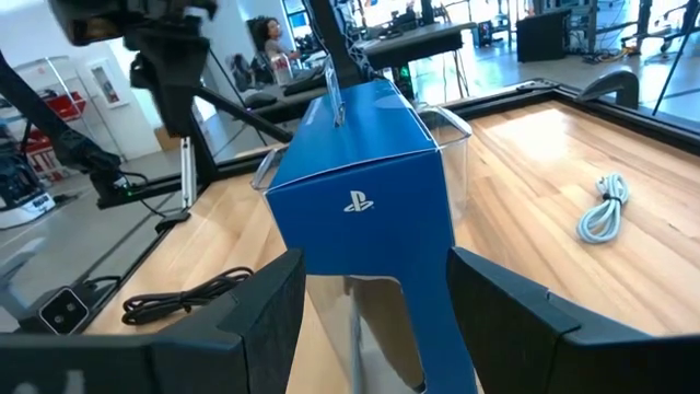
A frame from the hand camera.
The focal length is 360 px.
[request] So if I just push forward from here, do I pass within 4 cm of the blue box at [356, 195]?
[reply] yes
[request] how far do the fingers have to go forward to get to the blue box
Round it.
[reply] around 2 cm
